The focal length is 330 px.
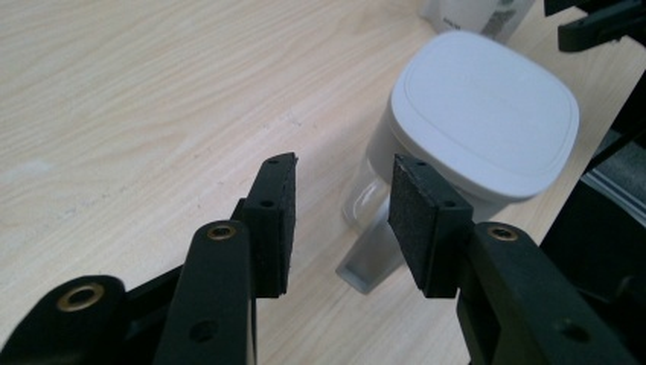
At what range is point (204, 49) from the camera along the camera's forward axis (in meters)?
0.29

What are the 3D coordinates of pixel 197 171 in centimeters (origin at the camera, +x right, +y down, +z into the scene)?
(-8.7, -0.8, 22.9)

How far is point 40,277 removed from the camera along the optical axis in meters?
0.18

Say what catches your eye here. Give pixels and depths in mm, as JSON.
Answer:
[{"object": "handle", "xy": [372, 247], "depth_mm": 150}]

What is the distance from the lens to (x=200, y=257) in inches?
2.62

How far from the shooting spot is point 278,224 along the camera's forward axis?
8.1 centimetres

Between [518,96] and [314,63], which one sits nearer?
[518,96]

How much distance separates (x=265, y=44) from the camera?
304 mm

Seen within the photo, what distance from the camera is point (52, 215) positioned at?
0.20m

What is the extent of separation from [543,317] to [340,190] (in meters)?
0.19

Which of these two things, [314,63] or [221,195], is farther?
[314,63]

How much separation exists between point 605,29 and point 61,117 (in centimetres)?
37.0

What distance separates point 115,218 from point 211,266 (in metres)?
0.18

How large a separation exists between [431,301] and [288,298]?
91 mm

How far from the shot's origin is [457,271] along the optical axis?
82mm

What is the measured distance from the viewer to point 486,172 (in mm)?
119

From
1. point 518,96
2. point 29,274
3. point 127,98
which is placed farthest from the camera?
point 127,98

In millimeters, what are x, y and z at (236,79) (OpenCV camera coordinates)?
(-72, -87, 277)
